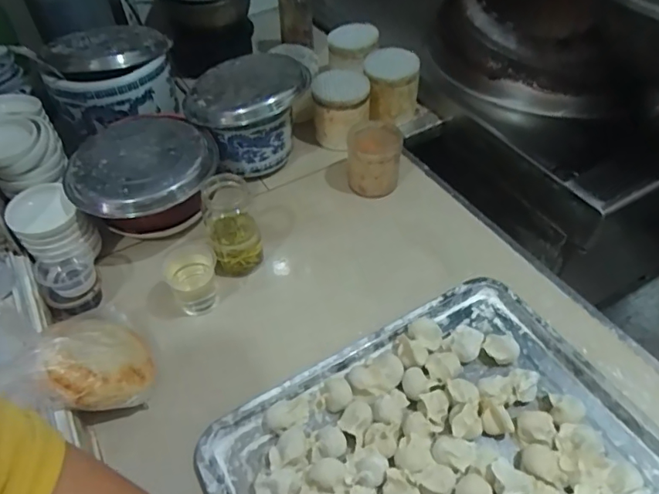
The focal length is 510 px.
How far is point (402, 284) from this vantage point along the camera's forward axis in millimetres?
693

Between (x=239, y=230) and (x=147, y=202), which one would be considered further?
(x=239, y=230)

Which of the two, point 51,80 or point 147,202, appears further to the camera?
point 51,80

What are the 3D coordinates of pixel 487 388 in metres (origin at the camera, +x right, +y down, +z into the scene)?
(0.175, 0.157, 0.561)

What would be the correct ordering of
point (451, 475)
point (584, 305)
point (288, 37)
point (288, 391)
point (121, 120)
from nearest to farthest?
1. point (451, 475)
2. point (288, 391)
3. point (584, 305)
4. point (121, 120)
5. point (288, 37)

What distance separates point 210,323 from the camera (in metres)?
0.67

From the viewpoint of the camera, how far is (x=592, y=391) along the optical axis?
0.58 meters

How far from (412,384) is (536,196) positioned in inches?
16.42

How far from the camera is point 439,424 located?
53.7 cm

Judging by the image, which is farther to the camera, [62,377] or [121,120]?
[121,120]

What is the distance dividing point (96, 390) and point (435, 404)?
0.36m

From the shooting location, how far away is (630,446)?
0.54 meters

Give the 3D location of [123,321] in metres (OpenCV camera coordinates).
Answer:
(-0.252, 0.091, 0.619)

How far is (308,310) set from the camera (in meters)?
0.68

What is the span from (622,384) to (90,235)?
0.70 meters

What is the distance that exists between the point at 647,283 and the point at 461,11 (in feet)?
3.71

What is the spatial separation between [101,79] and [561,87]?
0.78 m

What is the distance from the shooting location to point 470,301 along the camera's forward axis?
663 mm

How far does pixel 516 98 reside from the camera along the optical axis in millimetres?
984

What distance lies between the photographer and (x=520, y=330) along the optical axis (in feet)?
2.10

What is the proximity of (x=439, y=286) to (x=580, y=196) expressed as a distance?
0.887 ft

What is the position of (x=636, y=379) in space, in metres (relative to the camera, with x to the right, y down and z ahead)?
(0.361, 0.156, 0.596)

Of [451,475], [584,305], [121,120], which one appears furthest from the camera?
[121,120]
